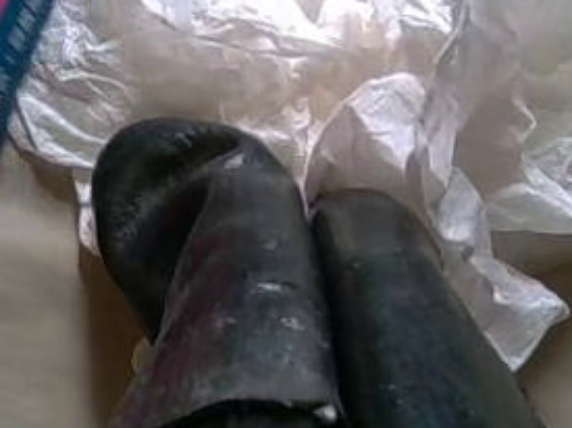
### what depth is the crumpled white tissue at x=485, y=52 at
About 4.2 inches

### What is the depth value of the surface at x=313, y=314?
About 2.6 inches

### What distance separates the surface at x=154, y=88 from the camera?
About 4.7 inches

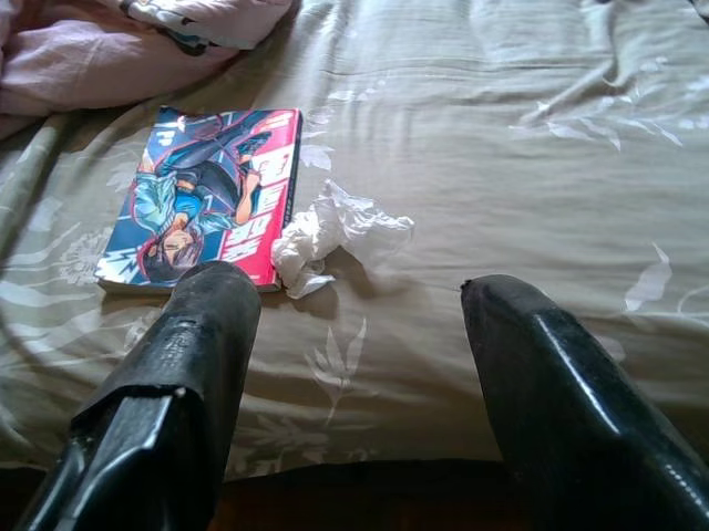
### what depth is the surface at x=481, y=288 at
About 3.8 inches

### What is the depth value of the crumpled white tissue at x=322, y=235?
About 14.1 inches

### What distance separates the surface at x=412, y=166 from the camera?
About 16.7 inches

